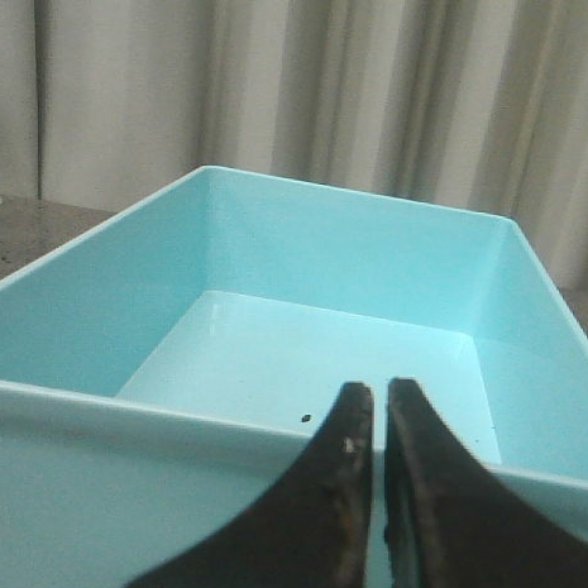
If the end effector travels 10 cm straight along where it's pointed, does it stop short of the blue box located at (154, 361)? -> yes
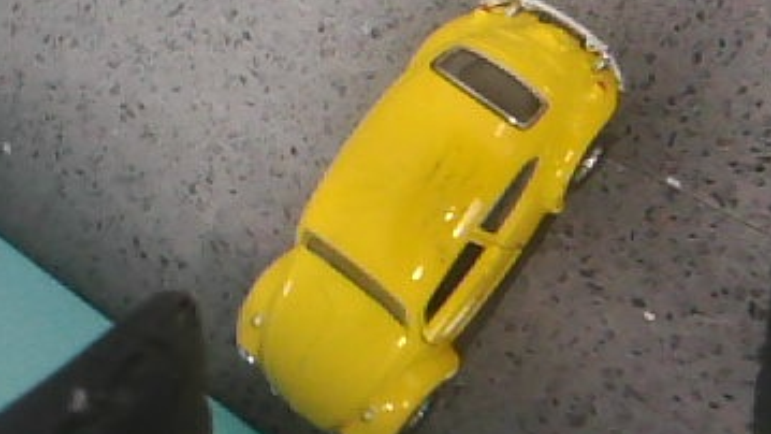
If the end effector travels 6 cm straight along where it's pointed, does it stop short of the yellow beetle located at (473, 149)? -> yes
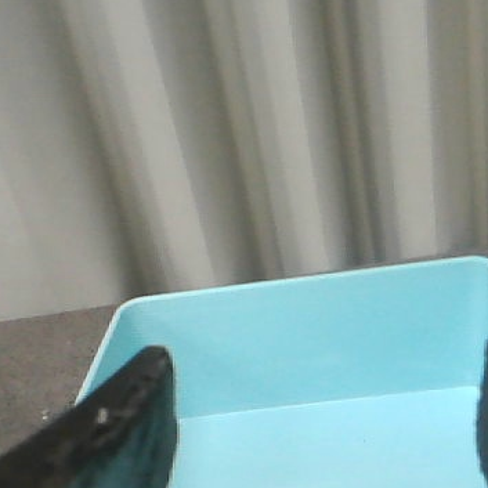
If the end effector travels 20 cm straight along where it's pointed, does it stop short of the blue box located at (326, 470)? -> yes
